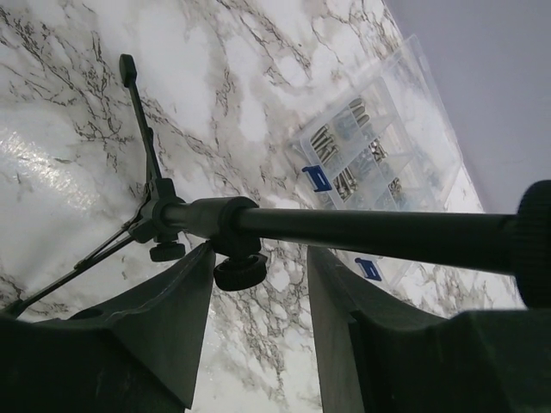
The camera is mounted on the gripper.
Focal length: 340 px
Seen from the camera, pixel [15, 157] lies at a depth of 0.213 meters.
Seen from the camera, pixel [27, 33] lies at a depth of 0.216 meters.
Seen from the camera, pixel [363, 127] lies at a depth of 0.386 meters.
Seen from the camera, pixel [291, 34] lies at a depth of 0.336 meters.
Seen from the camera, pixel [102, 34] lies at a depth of 0.240 meters.
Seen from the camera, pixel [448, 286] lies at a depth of 0.511 meters.
